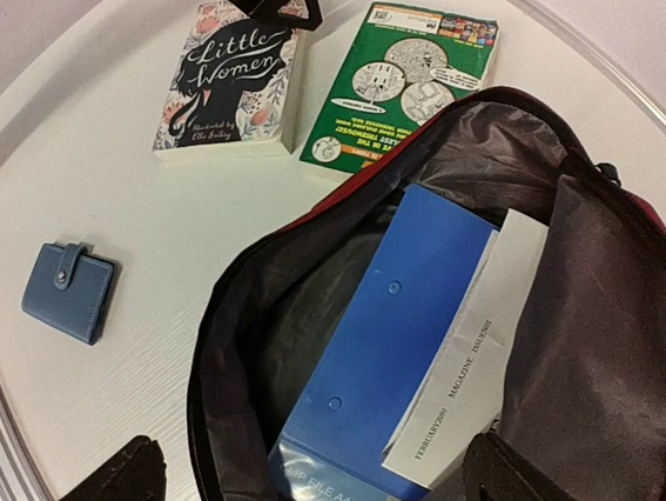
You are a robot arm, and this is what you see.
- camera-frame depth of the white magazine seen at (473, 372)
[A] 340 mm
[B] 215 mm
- [B]
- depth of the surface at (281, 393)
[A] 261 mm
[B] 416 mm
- [A]
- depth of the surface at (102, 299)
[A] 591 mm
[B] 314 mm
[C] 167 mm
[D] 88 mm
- [B]
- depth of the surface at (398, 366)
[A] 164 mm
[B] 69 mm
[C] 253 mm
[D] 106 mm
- [C]
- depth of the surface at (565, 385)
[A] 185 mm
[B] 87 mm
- [A]
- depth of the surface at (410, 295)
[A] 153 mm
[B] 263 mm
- [B]
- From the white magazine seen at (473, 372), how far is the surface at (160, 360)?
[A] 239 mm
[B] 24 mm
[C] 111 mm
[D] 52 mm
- [A]
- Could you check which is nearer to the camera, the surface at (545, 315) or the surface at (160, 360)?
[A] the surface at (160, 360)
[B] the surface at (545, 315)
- [B]
